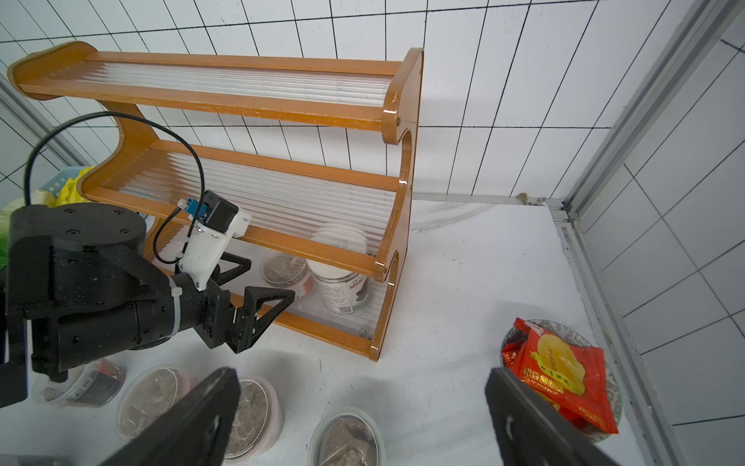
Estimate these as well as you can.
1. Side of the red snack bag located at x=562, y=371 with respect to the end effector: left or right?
My answer: right.
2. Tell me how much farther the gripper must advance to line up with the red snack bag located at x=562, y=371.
Close to 13.2cm.
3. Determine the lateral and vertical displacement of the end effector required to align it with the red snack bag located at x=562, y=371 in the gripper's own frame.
Go 21.9cm to the right and 16.6cm down.
